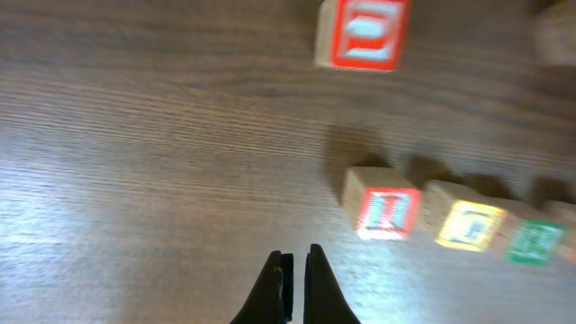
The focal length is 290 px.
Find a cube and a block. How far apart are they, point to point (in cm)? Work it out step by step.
Cube: pixel (461, 219), depth: about 16.1 cm
Block: pixel (381, 198), depth: about 15.1 cm
Difference in the image plane: about 5.0 cm
Depth difference = 16.1 - 15.1 = 1.0 cm
Total distance = sqrt(difference in the image plane^2 + depth difference^2) = sqrt(5.0^2 + 1.0^2) = 5.1 cm
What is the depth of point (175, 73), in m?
0.146
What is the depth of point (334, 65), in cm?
12.4
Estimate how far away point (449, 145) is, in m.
0.177
